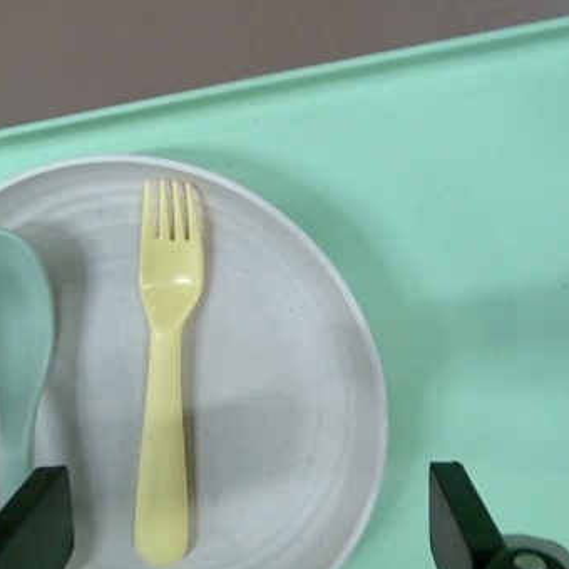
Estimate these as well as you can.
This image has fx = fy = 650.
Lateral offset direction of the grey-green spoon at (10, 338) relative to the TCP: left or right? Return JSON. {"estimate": "left"}
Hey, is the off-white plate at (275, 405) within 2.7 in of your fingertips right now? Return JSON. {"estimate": false}
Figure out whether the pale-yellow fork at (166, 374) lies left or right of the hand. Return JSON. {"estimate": "left"}
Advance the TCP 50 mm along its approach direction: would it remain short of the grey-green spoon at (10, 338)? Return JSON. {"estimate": true}
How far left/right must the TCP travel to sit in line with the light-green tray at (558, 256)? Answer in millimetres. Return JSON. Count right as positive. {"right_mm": 114}
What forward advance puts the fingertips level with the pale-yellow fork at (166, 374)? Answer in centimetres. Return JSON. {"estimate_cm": 10.1}
